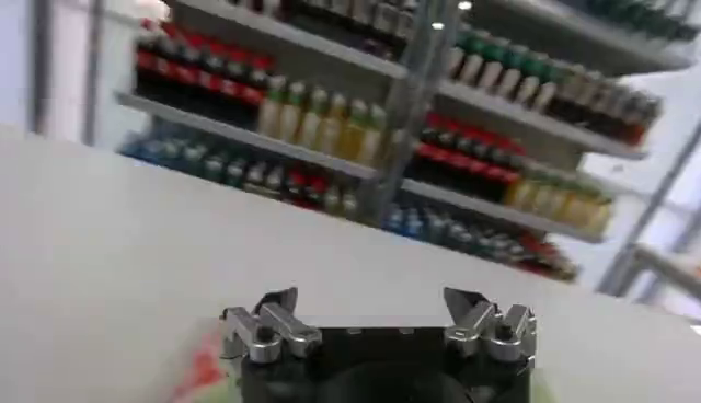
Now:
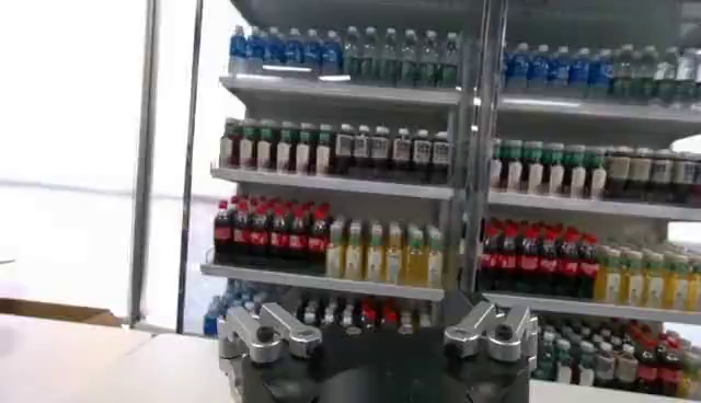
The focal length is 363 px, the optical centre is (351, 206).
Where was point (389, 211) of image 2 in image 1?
[336, 77]
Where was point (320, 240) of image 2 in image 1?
[256, 92]
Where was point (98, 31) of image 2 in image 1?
out of view
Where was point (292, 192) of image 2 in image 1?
[234, 31]
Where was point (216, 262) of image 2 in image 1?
[135, 92]
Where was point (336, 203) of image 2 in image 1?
[282, 55]
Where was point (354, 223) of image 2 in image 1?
[296, 83]
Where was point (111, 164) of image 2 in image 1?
out of view
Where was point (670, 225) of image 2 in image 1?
[589, 154]
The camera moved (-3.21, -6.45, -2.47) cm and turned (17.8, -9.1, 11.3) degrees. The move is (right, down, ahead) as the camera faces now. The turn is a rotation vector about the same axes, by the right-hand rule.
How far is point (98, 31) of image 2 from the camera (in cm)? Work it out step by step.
Same point in image 1: out of view, so can't triangulate
Depth by eye ≈ 191.2 cm
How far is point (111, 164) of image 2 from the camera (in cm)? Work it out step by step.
Same point in image 1: out of view, so can't triangulate
Depth by eye ≈ 196.4 cm
